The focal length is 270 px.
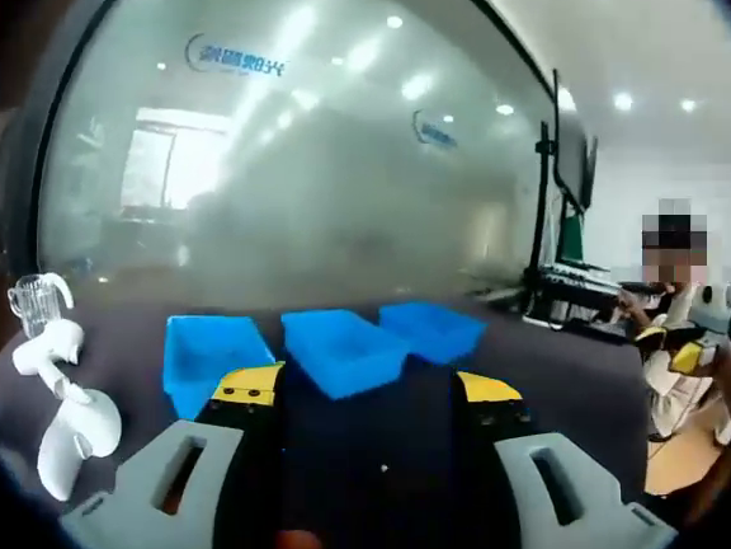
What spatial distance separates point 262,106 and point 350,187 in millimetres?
291

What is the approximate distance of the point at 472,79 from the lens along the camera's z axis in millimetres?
819

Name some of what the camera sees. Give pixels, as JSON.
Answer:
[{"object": "white holder", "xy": [66, 406]}, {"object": "seated person", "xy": [663, 375]}, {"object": "frosted glass wall", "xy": [342, 151]}]

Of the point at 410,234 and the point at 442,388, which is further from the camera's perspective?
the point at 410,234

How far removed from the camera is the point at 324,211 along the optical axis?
0.610 m

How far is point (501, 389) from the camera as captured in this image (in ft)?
0.275

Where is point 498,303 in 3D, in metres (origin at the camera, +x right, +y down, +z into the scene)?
(0.430, 0.099, 0.801)

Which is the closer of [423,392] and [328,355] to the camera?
[423,392]

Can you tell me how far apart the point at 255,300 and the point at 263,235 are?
0.470ft

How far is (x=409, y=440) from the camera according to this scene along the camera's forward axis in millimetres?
228

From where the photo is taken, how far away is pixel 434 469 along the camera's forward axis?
0.613 ft

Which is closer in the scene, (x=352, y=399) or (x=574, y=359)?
(x=352, y=399)

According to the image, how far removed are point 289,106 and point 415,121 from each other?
0.393 metres

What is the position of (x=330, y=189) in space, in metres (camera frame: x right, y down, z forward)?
(-0.082, -0.196, 0.604)

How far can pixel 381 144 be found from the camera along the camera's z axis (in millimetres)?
655

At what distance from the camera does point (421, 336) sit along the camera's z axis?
40.6 cm

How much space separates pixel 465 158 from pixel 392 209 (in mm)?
405

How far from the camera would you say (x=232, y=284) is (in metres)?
0.523
